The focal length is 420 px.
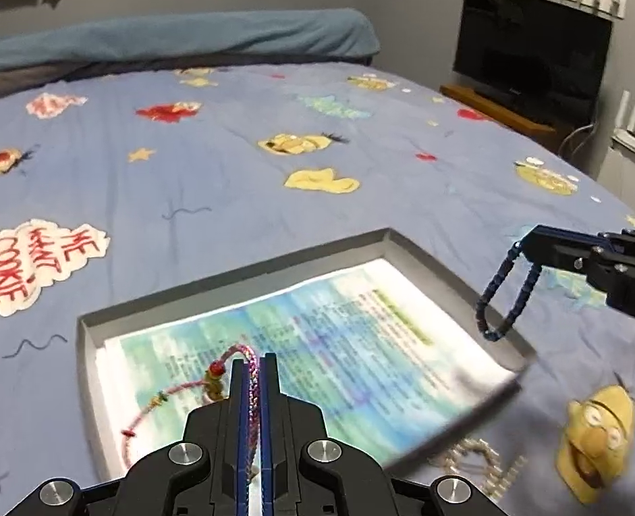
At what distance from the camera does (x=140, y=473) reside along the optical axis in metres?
0.062

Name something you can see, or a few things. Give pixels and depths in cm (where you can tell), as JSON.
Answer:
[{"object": "blue bracelet", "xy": [502, 302]}, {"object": "grey tray", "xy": [391, 236], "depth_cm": 40.3}, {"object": "television", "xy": [532, 52], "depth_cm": 134.9}]

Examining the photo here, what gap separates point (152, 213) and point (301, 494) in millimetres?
435

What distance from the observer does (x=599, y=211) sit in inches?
24.40

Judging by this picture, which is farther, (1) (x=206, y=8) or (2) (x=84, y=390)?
(1) (x=206, y=8)

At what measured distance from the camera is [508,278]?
16.48 inches

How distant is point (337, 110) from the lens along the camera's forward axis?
82.8cm

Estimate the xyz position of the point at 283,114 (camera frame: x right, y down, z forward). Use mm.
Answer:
(-60, -278, 773)

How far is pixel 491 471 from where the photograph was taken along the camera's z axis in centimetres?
24.0

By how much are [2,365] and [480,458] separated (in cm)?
36.3

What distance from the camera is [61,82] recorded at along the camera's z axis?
0.880 m

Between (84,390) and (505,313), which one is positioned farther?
(505,313)

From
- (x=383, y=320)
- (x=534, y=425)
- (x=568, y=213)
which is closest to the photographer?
(x=534, y=425)

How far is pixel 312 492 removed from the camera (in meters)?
0.068

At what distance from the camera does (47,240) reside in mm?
378

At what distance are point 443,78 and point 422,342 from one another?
6.391 ft

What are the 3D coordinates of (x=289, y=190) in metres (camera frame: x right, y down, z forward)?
(-0.035, -0.085, 0.520)

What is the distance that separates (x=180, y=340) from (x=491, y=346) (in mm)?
252
